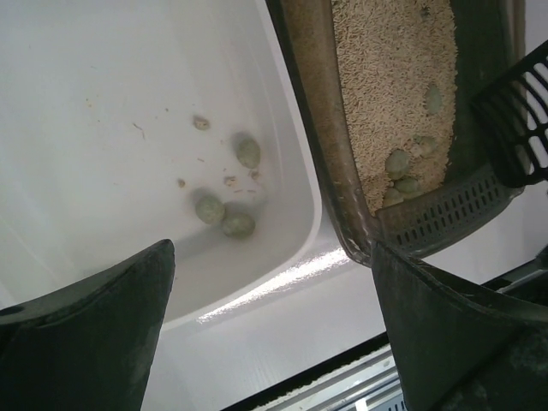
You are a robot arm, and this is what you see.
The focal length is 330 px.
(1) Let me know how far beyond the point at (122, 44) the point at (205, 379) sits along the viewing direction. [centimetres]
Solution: Around 8.4 centimeters
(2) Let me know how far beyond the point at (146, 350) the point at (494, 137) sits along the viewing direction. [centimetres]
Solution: Around 25.1 centimeters
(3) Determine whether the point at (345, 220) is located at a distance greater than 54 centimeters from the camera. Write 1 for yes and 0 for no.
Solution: 0
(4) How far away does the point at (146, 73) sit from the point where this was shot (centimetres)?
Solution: Around 32.5 centimeters
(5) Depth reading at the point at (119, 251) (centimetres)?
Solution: Around 34.5 centimeters
